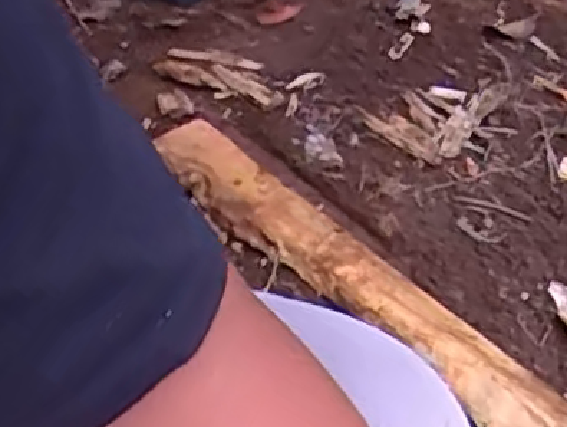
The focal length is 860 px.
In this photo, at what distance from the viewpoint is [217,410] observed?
290mm

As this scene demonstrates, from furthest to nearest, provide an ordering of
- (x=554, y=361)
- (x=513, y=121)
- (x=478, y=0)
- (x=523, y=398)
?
(x=478, y=0) → (x=513, y=121) → (x=554, y=361) → (x=523, y=398)

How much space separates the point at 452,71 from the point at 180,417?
70.4 cm

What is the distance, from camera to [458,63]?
934 millimetres

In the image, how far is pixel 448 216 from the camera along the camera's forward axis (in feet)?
2.491

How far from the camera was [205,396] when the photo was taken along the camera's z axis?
0.293 meters

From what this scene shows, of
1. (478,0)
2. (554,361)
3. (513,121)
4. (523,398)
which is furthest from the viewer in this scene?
(478,0)

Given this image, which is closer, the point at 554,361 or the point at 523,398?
the point at 523,398

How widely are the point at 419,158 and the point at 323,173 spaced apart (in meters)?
0.100

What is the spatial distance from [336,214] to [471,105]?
22.1 centimetres

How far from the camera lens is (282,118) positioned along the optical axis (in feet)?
2.743

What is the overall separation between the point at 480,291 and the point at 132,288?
0.456m

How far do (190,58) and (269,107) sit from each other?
12.6 centimetres

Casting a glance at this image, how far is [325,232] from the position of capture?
0.701 metres

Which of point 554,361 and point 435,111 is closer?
point 554,361

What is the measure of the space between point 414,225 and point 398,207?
0.023 metres

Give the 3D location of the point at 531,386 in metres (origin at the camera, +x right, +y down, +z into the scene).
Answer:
(0.169, 0.117, 0.585)

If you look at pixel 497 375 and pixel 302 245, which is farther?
pixel 302 245

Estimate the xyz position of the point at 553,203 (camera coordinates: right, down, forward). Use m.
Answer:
(0.258, -0.009, 0.805)

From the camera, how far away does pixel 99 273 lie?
271 millimetres

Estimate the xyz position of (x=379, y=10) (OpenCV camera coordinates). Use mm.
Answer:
(114, -242, 1013)

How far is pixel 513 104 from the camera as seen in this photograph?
871 millimetres

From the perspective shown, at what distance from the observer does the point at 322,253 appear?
689mm
